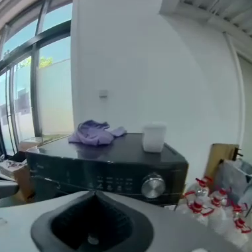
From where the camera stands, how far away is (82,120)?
105.5cm

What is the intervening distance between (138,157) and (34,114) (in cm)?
190.3

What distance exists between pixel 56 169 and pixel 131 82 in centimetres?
102.3

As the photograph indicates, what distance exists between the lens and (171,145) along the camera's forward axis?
1.103 m

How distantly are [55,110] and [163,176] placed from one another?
64.25 inches

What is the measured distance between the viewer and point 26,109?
4.188 ft

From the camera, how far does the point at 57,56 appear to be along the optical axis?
1.238m

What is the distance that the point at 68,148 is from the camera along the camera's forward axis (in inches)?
13.18

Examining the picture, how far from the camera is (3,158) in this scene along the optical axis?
1254 millimetres

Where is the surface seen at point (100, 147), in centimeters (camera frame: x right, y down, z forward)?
(-9.3, 8.0, 36.0)

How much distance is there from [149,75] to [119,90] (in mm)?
343

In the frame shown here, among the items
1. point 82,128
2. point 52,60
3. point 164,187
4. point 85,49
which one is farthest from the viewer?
point 52,60

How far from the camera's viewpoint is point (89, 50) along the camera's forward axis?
3.234 feet

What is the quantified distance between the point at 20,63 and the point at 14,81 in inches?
15.62

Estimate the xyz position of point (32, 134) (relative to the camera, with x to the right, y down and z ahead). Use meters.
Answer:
(-1.728, 0.107, 1.340)

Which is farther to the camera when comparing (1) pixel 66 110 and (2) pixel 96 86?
(1) pixel 66 110

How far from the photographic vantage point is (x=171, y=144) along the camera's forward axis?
1.103 m

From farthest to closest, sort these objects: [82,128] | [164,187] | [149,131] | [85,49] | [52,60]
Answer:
[52,60] → [85,49] → [82,128] → [149,131] → [164,187]

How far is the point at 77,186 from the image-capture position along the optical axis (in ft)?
0.794

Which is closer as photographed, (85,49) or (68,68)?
(85,49)

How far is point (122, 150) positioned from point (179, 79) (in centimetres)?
109.6

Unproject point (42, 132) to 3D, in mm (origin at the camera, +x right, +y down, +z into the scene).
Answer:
(-1411, 75, 1334)
